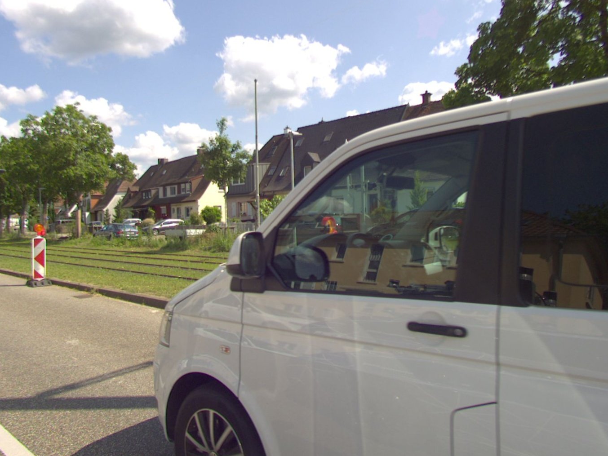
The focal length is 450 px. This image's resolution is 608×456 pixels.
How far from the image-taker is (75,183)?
36.6 meters

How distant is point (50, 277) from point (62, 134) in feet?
95.9

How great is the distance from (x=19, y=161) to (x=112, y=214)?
92.3 feet

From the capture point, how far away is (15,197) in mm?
53961

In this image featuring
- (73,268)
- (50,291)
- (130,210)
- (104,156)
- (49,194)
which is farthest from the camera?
(130,210)

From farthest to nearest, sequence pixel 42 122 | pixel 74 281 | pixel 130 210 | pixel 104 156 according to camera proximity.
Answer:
pixel 130 210
pixel 104 156
pixel 42 122
pixel 74 281

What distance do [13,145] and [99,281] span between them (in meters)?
39.6

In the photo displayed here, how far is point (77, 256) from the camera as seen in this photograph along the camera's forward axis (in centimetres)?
2227

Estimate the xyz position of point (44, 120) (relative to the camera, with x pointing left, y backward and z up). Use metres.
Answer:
(20.22, -33.69, 8.16)

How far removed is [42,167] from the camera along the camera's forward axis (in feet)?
149

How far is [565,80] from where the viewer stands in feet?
4.63

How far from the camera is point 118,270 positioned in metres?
14.8

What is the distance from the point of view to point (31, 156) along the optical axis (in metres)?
41.6

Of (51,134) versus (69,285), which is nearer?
(69,285)

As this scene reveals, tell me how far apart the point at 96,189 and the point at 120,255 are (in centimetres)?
1356

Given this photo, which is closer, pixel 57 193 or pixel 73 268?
pixel 73 268

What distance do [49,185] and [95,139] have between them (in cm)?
847

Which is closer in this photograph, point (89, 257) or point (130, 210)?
point (89, 257)

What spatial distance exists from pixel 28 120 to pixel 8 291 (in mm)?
29619

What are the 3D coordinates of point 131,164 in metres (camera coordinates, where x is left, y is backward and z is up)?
(14.93, -37.76, 5.31)

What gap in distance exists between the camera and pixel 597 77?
1376mm

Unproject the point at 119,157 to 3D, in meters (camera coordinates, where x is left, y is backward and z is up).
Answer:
(15.82, -37.31, 5.88)

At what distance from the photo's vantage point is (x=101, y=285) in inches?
402
